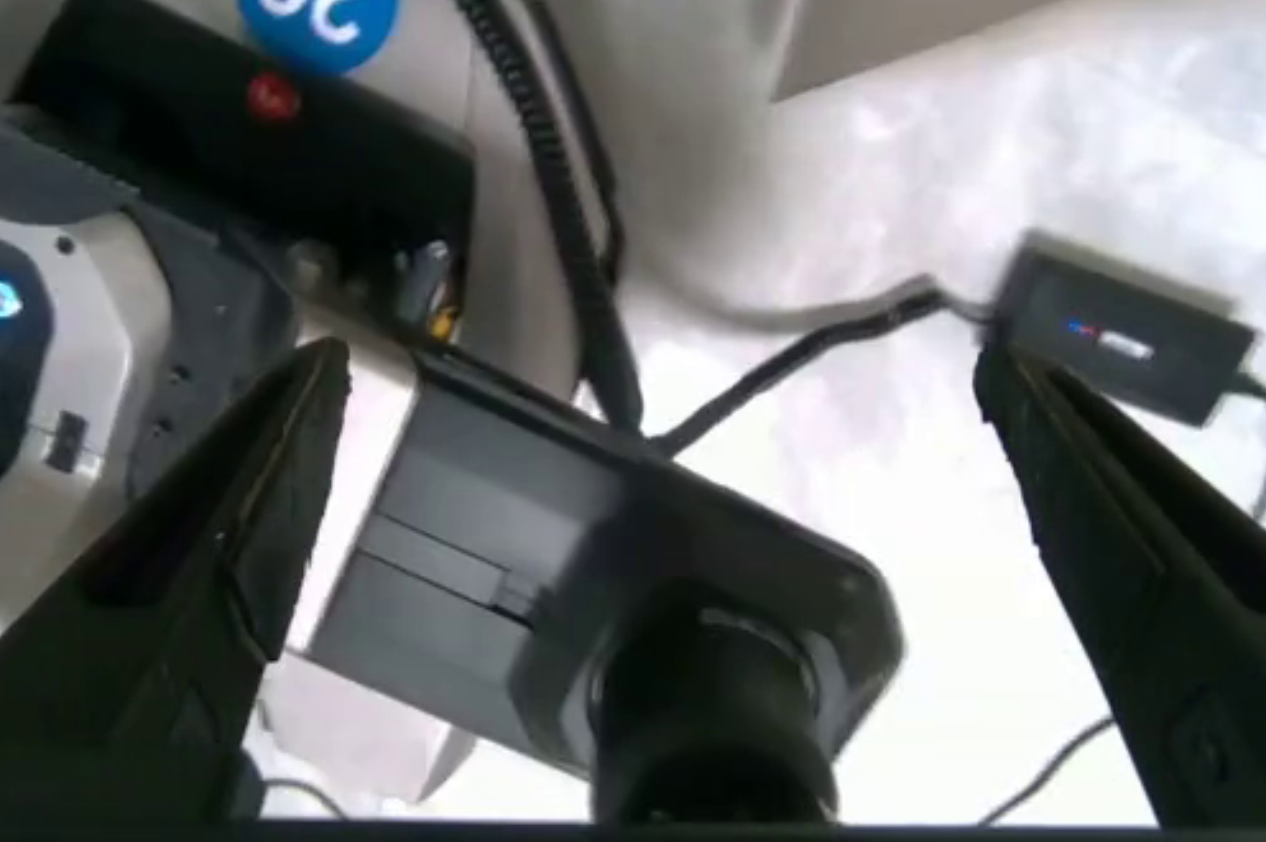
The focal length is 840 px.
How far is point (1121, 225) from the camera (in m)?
0.730
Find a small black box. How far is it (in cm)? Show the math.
Position in the image: (1124, 330)
Opposite edges: (998, 286), (1247, 378)
Size in the image = sqrt((1247 - 998)^2 + (378 - 286)^2) = 265 px
Physical size ≈ 22.0 cm
Distance from the camera = focal length * physical size / size in the image = 840 * 22.0 / 265 = 69.7 cm
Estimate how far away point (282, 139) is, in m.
0.513
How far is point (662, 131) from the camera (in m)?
0.737
